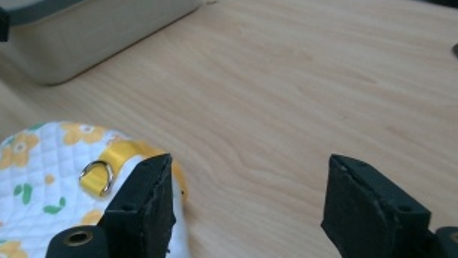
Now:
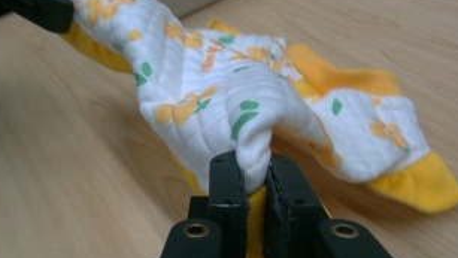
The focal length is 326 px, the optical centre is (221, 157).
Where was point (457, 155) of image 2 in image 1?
hidden
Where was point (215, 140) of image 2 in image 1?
hidden
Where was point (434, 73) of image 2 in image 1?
[343, 104]
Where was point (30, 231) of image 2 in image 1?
out of view
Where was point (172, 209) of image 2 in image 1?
out of view
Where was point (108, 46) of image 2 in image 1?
moved
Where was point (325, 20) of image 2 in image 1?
[245, 55]
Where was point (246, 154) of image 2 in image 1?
hidden
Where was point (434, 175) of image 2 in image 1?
hidden
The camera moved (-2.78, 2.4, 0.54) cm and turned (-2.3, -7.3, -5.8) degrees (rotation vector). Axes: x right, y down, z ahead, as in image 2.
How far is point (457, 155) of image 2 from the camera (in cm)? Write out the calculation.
Same point in image 1: hidden, so can't triangulate
Depth ≈ 21.7 cm
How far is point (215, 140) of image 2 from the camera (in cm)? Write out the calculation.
Same point in image 1: hidden, so can't triangulate
Depth ≈ 11.4 cm
